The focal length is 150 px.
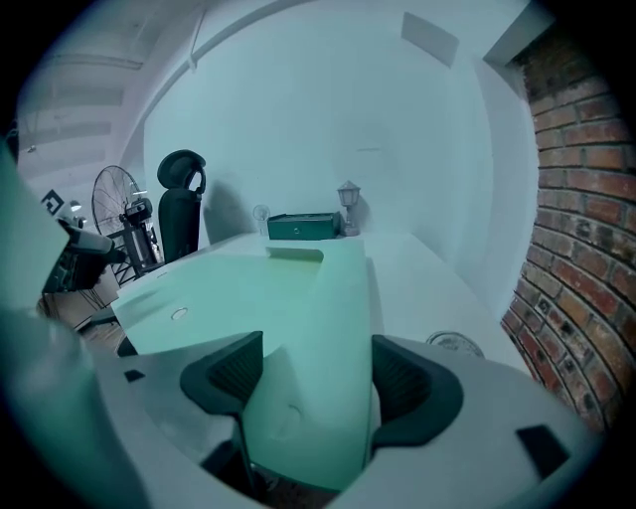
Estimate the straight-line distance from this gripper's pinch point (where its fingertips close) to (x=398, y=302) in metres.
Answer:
0.14

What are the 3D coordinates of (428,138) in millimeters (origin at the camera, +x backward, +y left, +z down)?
(-366, -380, -412)

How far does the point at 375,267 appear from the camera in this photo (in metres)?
0.29

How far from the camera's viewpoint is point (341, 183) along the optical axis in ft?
1.72

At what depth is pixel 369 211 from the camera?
532 mm

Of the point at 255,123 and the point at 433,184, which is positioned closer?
the point at 433,184

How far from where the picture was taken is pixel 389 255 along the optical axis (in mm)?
338

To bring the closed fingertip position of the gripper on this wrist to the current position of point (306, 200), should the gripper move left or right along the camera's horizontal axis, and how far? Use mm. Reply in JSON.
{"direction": "left", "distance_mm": 42}

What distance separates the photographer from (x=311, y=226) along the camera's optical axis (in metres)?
0.47

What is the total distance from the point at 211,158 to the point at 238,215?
377 mm

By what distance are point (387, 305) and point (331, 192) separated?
0.48m

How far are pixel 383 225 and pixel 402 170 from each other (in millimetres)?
211

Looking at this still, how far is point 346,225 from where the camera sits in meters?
0.53

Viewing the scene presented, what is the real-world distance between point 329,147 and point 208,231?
2.781ft

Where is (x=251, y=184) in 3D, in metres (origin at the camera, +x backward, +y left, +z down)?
(-0.623, 0.310, -0.341)

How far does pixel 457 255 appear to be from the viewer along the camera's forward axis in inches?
18.02

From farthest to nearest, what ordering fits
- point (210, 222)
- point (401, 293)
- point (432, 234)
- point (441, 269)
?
point (210, 222) > point (432, 234) > point (441, 269) > point (401, 293)

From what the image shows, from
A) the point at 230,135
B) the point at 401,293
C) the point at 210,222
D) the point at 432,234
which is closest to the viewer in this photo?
the point at 401,293

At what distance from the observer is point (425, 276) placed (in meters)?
0.24

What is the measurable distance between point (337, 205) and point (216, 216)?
27.41 inches

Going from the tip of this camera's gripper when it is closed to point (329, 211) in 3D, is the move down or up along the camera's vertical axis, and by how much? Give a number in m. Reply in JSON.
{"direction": "up", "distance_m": 0.236}

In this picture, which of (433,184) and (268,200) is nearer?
(433,184)

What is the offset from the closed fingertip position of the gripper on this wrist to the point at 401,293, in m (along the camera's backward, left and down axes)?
(-0.099, -0.132, 0.001)

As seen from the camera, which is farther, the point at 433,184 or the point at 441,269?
the point at 433,184

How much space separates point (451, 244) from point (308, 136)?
691 millimetres

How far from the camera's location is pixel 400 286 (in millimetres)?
222

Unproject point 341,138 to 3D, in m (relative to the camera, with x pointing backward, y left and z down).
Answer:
(-0.458, -0.082, -0.433)
